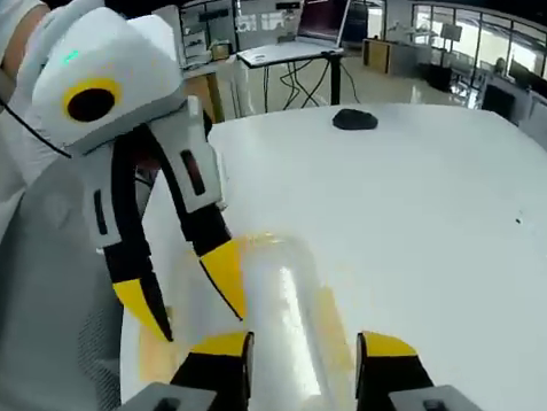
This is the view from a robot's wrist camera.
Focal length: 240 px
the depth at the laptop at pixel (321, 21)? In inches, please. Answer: Maybe 23.3 in.
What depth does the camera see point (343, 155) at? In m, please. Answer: Its depth is about 0.409 m.
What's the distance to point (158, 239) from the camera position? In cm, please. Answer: It's about 31.2 cm away.
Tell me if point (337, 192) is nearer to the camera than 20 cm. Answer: No
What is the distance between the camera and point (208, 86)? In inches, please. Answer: I'd say 63.1 in.
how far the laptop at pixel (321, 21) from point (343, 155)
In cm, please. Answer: 53.2 cm
